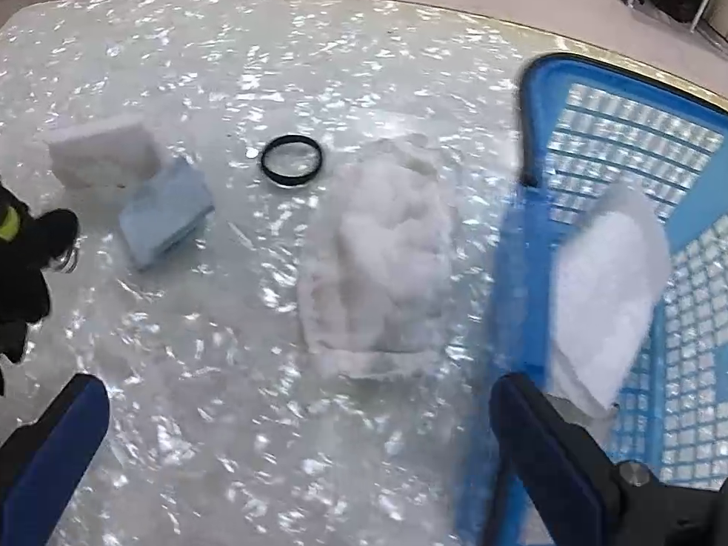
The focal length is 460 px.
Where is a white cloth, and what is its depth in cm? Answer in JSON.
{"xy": [373, 279], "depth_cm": 25.7}
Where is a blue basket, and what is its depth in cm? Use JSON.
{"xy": [645, 132], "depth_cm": 19.9}
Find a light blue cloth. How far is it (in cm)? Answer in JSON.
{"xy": [159, 216], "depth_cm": 30.1}
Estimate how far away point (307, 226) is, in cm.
31.1
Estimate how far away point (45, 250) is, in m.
0.191
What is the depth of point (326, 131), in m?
0.350
